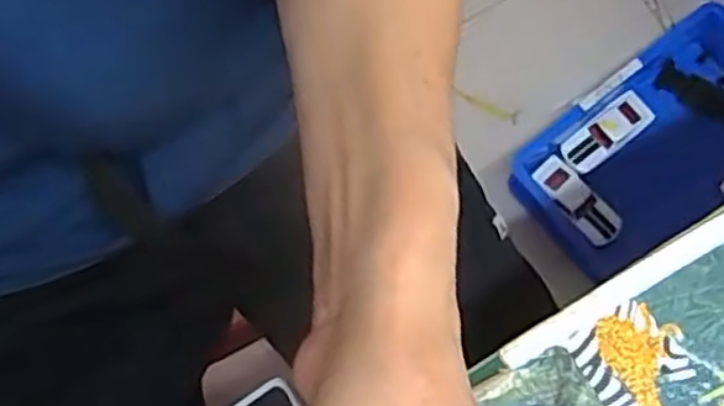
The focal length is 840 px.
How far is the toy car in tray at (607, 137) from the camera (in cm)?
112.2
